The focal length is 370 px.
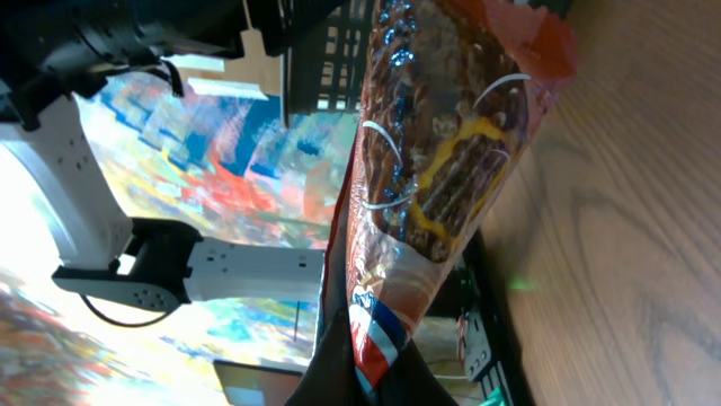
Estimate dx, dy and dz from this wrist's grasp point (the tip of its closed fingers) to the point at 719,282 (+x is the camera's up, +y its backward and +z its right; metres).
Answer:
(-0.010, -0.108, 0.202)

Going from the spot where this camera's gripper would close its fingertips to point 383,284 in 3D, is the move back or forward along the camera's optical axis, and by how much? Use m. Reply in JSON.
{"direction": "back", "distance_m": 0.026}

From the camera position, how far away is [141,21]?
0.171 meters

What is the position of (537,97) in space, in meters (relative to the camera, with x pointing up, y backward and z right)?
(0.020, -0.070, 0.035)

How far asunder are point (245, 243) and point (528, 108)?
1265 millimetres

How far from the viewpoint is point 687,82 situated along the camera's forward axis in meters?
0.232

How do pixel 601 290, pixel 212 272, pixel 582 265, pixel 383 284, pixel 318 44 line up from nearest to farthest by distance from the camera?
pixel 383 284, pixel 601 290, pixel 582 265, pixel 318 44, pixel 212 272

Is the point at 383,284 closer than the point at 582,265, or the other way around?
the point at 383,284

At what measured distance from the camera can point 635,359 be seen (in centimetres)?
24.6

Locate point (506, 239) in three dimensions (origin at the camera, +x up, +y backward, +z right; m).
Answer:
(-0.045, -0.432, 0.176)

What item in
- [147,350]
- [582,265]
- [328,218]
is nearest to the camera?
[582,265]

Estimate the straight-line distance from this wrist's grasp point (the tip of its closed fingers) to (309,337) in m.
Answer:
1.719

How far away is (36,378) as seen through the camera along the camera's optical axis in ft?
6.860

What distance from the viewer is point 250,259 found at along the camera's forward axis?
16.54 inches

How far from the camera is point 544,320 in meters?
0.346

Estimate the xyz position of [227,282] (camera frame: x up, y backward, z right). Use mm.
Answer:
(-91, -408, -146)

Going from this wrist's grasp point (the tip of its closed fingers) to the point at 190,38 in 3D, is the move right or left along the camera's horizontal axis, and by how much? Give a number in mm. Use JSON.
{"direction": "left", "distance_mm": 84}

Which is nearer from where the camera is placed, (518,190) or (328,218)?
(518,190)

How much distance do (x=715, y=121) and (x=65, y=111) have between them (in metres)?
0.458

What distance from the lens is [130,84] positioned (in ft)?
2.976

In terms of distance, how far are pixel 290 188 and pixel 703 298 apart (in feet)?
3.243

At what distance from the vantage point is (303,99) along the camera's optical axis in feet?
1.336

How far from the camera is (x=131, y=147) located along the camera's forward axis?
40.09 inches

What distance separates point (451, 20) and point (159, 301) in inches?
16.84

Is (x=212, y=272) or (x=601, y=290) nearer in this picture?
(x=601, y=290)

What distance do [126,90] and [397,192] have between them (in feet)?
3.506

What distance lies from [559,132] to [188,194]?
105.3 cm
